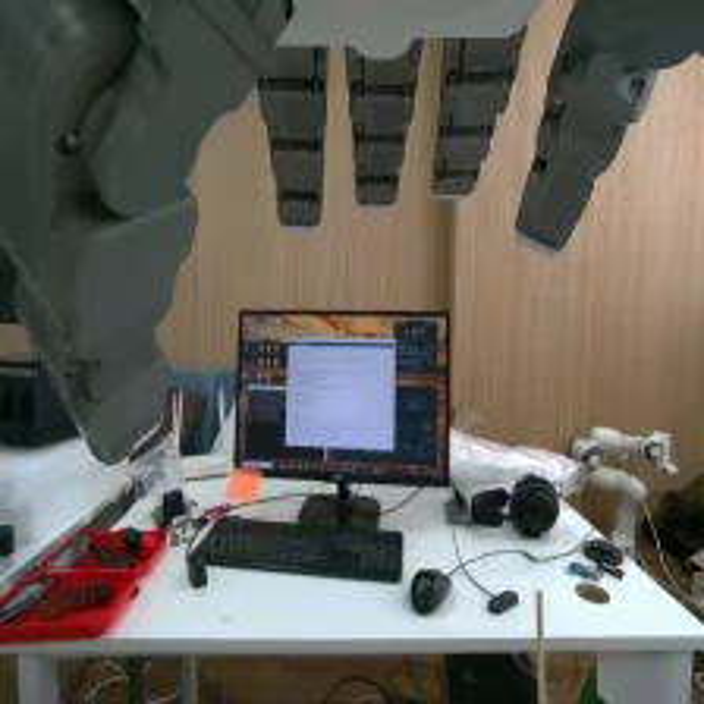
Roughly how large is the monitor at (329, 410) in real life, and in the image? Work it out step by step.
Real size ≈ 52.0 cm
Endpoints: (240, 410), (447, 410)
Apparent size = 447 - 240 = 207 px
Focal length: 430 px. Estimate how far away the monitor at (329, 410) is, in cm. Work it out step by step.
Distance from the camera = focal length · real size / apparent size = 430 · 52.0 / 207 = 108.0 cm
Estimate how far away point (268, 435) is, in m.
1.09
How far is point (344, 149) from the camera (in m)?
2.75
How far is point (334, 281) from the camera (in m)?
2.77
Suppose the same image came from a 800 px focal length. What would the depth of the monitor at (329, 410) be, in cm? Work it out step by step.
Distance from the camera = focal length · real size / apparent size = 800 · 52.0 / 207 = 201.0 cm
